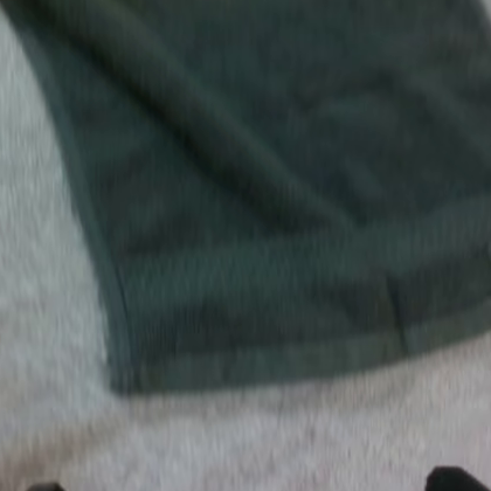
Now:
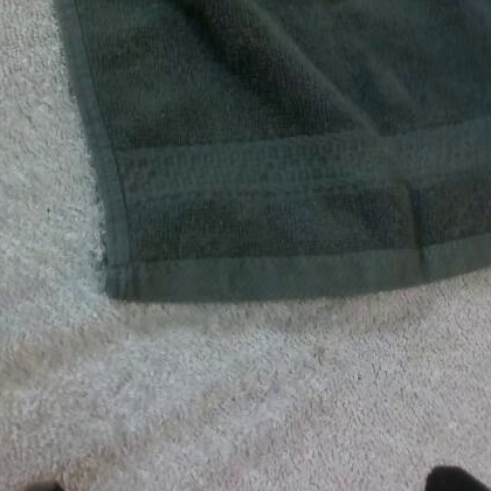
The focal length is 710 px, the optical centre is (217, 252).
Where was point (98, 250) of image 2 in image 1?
[103, 352]
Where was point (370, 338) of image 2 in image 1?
[357, 415]
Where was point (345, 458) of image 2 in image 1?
out of view
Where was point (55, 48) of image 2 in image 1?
[58, 173]
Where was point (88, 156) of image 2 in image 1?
[90, 267]
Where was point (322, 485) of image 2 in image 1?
out of view
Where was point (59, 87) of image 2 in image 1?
[62, 206]
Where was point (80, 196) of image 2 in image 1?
[84, 305]
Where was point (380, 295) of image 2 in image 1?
[365, 374]
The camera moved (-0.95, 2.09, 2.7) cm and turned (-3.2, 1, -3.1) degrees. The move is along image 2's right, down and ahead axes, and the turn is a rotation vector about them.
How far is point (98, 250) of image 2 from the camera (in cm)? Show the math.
Same point in image 1: (103, 352)
Lens distortion: small
Corrected for the turn = (103, 352) rotated by (3.2, -1, 3.1) degrees = (87, 305)
Parallax in y = 305 − 250 = 55 px
Pixels from centre = 305 − 252 = 53 px
Depth = (focal length × move down − pixels from centre × move ahead) ÷ parallax = (710 × 2.09 − 53 × 2.7) ÷ 55 = (1483.9 − 143.1) ÷ 55 = 1340.8 ÷ 55 = 24.4 cm
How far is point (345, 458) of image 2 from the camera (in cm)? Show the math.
Same point in image 1: out of view, so can't triangulate
Depth by eye ≈ 26.3 cm
